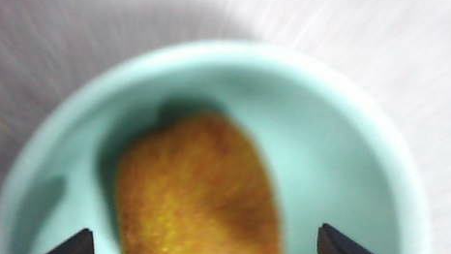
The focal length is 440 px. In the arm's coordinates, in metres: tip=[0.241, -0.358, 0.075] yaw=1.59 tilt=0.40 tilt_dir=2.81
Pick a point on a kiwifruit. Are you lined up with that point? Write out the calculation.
Kiwifruit: at (198, 223)
Going straight down, the gripper lands at: (208, 234)
Error right in the picture: about -0.002 m
Error up in the picture: about 0.004 m
Picture right, in the arm's axes = (cos(yaw), sin(yaw)) = (cos(1.59), sin(1.59)) = (-0.019, 1.000)
Picture up, in the arm's axes = (-sin(yaw), cos(yaw)) = (-1.000, -0.019)
Move = error right * picture right + error up * picture up = -0.002 * (-0.019, 1.000) + 0.004 * (-1.000, -0.019) = (-0.004, -0.002) m
Goal = tip + move = (0.241, -0.358) + (-0.004, -0.002) = (0.237, -0.360) m
Length of the move = sqrt((-0.004)^2 + (-0.002)^2) = 0.004 m
Lined up (within 0.02 m)? 0.004 < 0.02, so yes
